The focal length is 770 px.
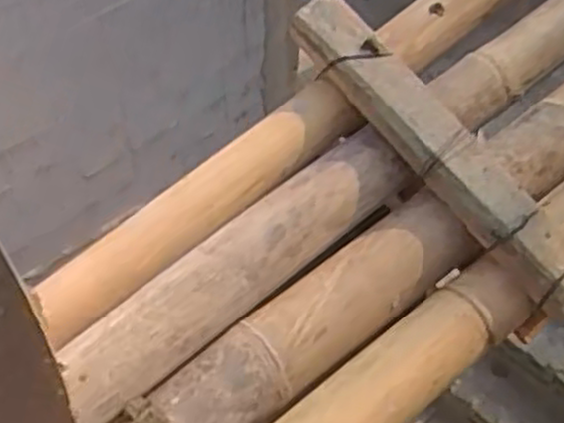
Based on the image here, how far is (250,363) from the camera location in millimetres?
685

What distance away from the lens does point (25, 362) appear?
0.228 metres

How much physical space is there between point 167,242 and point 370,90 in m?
0.251

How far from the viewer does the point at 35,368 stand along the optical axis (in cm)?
22.4

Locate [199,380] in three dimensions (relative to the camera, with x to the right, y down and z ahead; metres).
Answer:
(-0.073, 0.150, 0.683)

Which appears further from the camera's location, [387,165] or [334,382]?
[387,165]

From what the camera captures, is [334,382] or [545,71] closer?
[334,382]

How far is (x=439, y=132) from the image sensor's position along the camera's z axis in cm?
76.6

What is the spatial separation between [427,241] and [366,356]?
0.131 metres

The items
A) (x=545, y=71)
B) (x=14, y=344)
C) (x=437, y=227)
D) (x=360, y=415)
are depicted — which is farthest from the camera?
(x=545, y=71)

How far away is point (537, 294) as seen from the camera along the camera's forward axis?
0.734 m

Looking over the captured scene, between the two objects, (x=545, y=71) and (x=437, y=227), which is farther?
(x=545, y=71)

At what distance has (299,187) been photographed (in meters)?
0.768

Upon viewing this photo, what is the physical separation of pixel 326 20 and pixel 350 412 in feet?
1.295

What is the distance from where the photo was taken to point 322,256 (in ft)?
2.477

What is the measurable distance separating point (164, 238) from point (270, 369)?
0.159 meters

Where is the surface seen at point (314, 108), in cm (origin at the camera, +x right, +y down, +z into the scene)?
(3.4, -10.7, 80.9)

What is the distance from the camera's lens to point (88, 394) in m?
0.647

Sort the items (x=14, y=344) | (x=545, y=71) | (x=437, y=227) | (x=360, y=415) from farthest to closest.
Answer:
(x=545, y=71), (x=437, y=227), (x=360, y=415), (x=14, y=344)

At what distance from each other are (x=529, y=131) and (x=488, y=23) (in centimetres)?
15.0

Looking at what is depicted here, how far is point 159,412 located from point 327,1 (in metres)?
0.444

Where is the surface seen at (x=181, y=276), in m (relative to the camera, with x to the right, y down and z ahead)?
(-0.091, 0.059, 0.704)

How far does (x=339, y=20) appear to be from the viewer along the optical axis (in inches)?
31.51
